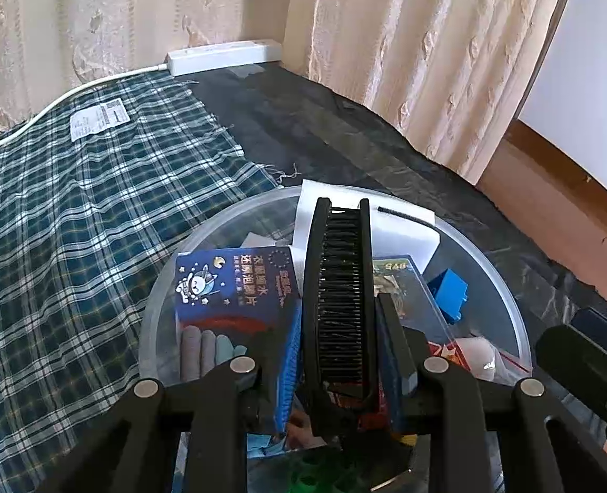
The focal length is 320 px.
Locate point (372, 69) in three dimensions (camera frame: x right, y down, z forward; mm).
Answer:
(122, -322, 515)

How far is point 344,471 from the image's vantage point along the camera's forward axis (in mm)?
115

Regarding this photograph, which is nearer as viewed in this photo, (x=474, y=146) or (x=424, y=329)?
(x=424, y=329)

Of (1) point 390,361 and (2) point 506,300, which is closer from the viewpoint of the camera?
(1) point 390,361

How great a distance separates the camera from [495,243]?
0.849 feet

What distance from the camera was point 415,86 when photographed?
0.666 m

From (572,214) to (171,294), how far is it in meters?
2.343

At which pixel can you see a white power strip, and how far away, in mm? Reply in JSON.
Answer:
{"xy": [225, 57], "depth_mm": 426}

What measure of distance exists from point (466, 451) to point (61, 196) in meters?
0.329

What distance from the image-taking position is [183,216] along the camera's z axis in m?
0.242

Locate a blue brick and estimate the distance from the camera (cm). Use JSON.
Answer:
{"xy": [451, 292], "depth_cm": 18.6}

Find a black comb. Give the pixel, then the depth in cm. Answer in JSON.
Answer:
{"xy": [338, 289], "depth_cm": 12.0}

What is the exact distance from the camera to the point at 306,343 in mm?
109

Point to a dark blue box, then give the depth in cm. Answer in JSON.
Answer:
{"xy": [230, 289], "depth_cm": 14.6}

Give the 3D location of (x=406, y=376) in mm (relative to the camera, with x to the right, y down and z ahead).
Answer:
(25, 34, 75)

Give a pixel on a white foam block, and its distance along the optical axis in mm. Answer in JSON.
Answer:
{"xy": [404, 230], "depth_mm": 176}

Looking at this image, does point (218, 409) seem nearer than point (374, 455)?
Yes

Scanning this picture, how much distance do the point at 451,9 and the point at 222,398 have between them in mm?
843

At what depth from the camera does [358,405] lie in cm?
9.9

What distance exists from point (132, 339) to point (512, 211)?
187.7cm

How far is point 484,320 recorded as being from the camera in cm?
19.3

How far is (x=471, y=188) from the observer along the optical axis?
298 mm

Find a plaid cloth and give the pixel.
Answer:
(51,235)
